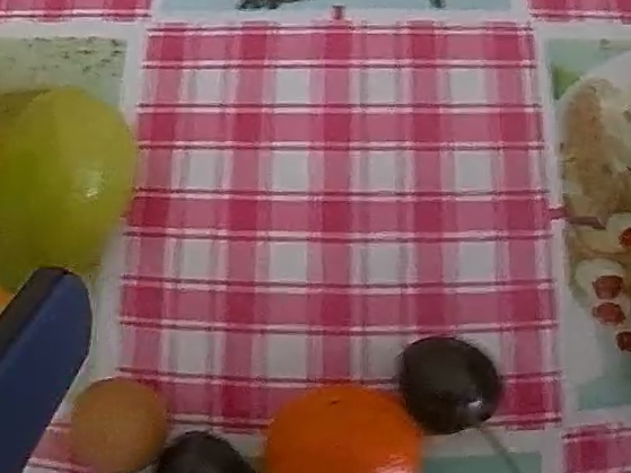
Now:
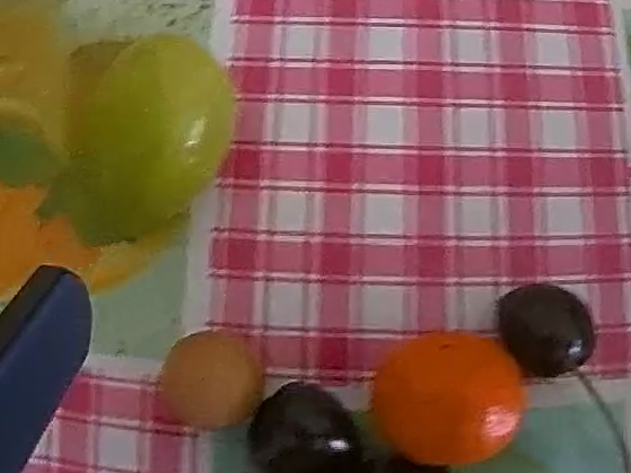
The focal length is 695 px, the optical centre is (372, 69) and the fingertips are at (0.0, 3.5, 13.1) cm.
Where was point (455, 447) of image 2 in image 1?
out of view
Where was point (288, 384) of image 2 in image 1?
[190, 432]
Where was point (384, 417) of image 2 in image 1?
[273, 471]
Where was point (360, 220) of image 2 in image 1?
[265, 268]
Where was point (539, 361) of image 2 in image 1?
[437, 417]
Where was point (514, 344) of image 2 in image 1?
[412, 399]
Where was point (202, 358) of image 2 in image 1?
[105, 405]
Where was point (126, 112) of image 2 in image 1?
[30, 164]
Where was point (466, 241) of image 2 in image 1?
[373, 289]
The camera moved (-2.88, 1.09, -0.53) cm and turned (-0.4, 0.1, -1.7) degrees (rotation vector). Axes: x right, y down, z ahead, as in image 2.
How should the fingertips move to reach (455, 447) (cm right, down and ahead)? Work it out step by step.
In image 1: out of view, so can't triangulate
Depth ≈ 14.2 cm
Right of the camera ≈ 1.9 cm
Down from the camera ≈ 8.7 cm
From the fingertips = (right, down, depth) − fingertips = (1.9, 8.7, 14.2) − (0.0, 3.5, 13.1) = (1.9, 5.2, 1.1) cm
Would closing now pinch that exact spot? no
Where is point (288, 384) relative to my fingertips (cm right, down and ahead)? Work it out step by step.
In image 1: (190, 432)
Lens distortion: too large to triangulate
Depth ≈ 15.8 cm
Right of the camera ≈ -2.1 cm
Down from the camera ≈ 7.7 cm
From the fingertips = (right, down, depth) − fingertips = (-2.1, 7.7, 15.8) − (0.0, 3.5, 13.1) = (-2.1, 4.2, 2.7) cm
Would closing now pinch that exact spot? no
